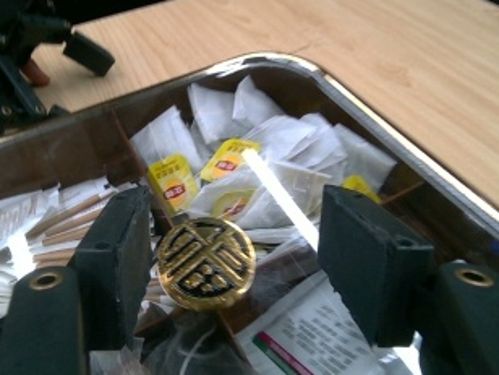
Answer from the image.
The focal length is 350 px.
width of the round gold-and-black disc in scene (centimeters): 3.2
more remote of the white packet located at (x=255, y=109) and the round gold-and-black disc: white packet
